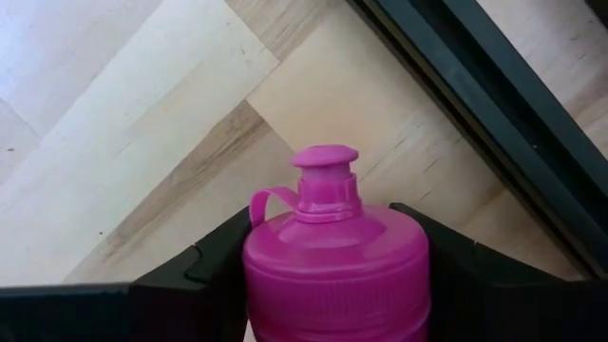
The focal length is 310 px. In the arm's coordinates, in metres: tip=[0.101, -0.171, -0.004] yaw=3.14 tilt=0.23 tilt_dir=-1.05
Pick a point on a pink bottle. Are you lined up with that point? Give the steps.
Pink bottle: at (334, 266)
Going straight down, the gripper lands at: (332, 223)
Gap right in the image ≈ 0.002 m
Gap up in the image ≈ 0.006 m (as if seen from straight overhead; perspective puts the point's pixel below the landing spot)
Image right, in the arm's axes = (cos(yaw), sin(yaw)) = (cos(3.14), sin(3.14)) = (-1.000, 0.002)
Image up, in the arm's axes = (-sin(yaw), cos(yaw)) = (-0.002, -1.000)
Move = gap right × image right + gap up × image up = 0.002 × (-1.000, 0.002) + 0.006 × (-0.002, -1.000) = (-0.002, -0.006) m
Goal = tip + move = (0.101, -0.171) + (-0.002, -0.006) = (0.099, -0.177) m
Distance to move = √((-0.002)² + (-0.006)²) = 0.006 m
Lined up (within 0.02 m)? 0.006 < 0.02, so yes
